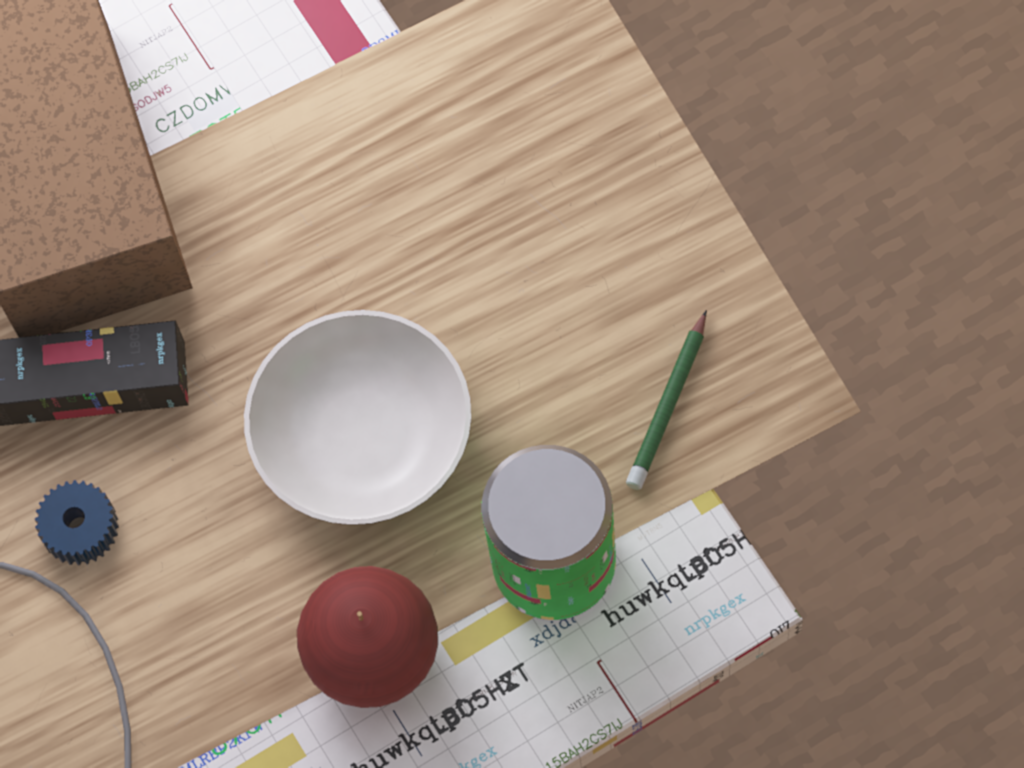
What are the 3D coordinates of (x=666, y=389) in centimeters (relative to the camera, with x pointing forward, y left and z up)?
(181.6, -9.4, -0.3)

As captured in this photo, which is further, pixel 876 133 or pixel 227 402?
pixel 876 133

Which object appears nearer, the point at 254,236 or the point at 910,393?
the point at 254,236

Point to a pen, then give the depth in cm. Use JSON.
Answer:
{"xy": [666, 405], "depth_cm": 181.1}

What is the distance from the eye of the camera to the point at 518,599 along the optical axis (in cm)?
175.3

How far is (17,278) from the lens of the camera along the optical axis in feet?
5.854

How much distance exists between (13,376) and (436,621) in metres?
0.303

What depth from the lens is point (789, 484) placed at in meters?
2.548

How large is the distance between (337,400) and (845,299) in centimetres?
87.5

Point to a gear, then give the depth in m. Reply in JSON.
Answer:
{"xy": [82, 536], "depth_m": 1.789}

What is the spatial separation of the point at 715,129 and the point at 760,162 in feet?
0.168

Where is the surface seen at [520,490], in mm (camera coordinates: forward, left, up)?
(1691, -5, -60)

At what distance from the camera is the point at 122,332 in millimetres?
1817

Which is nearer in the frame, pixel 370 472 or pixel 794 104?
pixel 370 472

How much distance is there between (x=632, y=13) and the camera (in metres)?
2.714

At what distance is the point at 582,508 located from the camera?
1.685 m

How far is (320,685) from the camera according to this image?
5.655 ft

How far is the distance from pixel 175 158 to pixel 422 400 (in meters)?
0.232

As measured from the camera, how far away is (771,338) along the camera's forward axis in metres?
1.833
